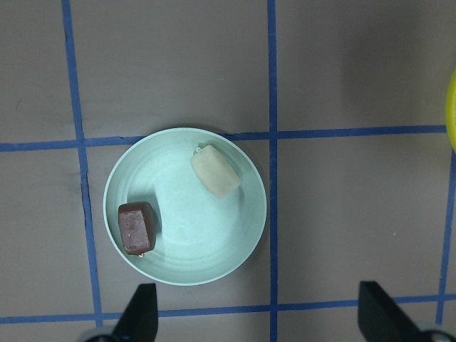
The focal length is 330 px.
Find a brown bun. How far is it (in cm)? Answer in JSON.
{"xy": [137, 226], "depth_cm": 38.8}
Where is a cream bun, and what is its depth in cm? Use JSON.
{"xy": [214, 171], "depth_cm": 39.0}
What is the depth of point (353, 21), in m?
0.399
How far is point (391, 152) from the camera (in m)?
0.430
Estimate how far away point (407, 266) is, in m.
0.459
